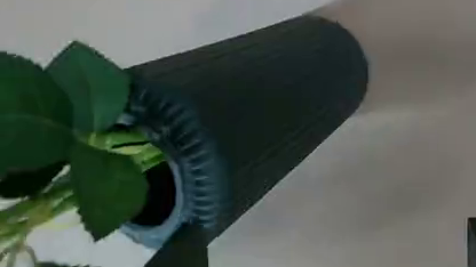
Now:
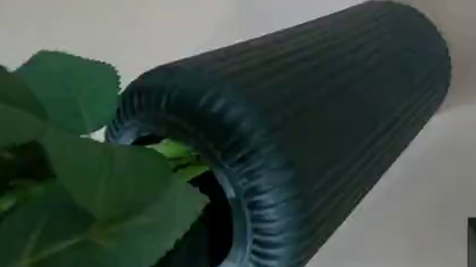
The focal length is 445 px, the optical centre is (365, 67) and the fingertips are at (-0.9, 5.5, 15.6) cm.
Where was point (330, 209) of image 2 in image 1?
[250, 190]
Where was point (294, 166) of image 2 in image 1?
[227, 156]
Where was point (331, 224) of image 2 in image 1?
[250, 201]
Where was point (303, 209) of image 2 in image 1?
[230, 189]
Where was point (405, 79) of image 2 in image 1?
[325, 89]
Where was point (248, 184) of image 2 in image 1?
[192, 168]
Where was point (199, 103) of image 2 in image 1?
[160, 105]
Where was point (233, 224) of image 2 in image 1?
[176, 195]
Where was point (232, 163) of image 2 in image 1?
[182, 152]
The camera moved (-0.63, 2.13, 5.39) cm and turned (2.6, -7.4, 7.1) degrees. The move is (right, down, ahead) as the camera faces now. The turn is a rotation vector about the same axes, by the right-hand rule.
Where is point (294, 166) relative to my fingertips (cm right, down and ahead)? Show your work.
Match in image 1: (227, 156)
Lens distortion: small
Corrected for the turn = (227, 156) rotated by (-2.6, 7.4, -7.1) degrees = (300, 187)
Shift in y = 187 - 166 = 21 px
Pixels from centre = 187 - 67 = 120 px
Depth = (focal length * move down - pixels from centre * move ahead) / shift = (445 * 2.13 - 120 * 5.39) / 21 = (947.85 - 646.8) / 21 = 301.05 / 21 = 14.3 cm
Right of the camera = (x - centre x) * depth / focal length = (294 - 365) * 14.3 / 445 = -2.3 cm
Down from the camera = (y - centre y) * depth / focal length = (166 - 67) * 14.3 / 445 = 3.2 cm
From the fingertips = (right, down, depth) - fingertips = (-2.3, 3.2, 14.3) - (-0.9, 5.5, 15.6) = (-1.4, -2.3, -1.3) cm
Would the fingertips close on that exact spot? no
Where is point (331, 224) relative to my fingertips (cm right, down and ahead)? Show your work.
Match in image 1: (250, 201)
Lens distortion: small
Corrected for the turn = (250, 201) rotated by (-2.6, 7.4, -7.1) degrees = (327, 230)
Shift in y = 230 - 224 = 6 px, too small to triangulate
Estimated depth ~ 15.7 cm
Right of the camera = (x - centre x) * depth / focal length = (331 - 365) * 15.7 / 445 = -1.2 cm
Down from the camera = (y - centre y) * depth / focal length = (224 - 67) * 15.7 / 445 = 5.5 cm
From the fingertips = (right, down, depth) - fingertips = (-1.2, 5.5, 15.7) - (-0.9, 5.5, 15.6) = (-0.3, 0.0, 0.1) cm
Would the fingertips close on that exact spot? yes
